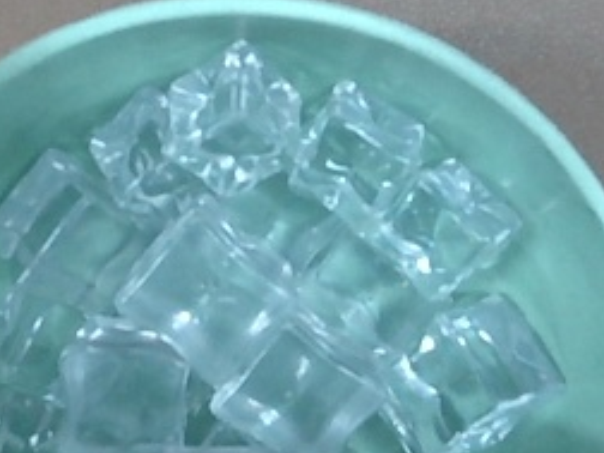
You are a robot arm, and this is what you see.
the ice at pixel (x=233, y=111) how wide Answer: 2.4 centimeters
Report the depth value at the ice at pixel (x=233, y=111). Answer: 16.2 centimeters
